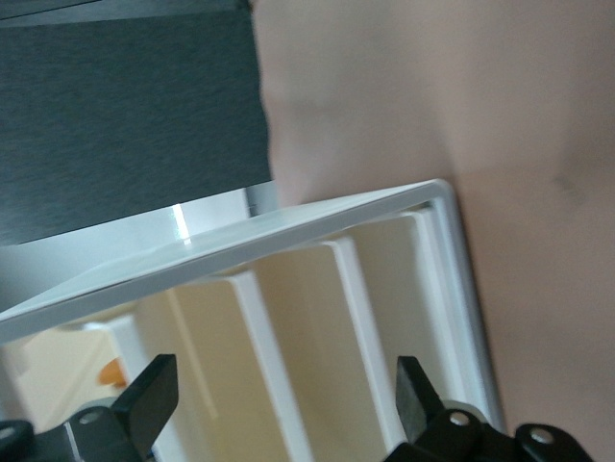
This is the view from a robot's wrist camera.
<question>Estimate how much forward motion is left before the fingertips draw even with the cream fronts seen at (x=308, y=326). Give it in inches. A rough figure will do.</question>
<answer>The cream fronts seen at (x=308, y=326): 4 inches.</answer>
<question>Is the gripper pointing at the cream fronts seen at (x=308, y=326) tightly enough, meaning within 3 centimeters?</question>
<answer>Yes</answer>
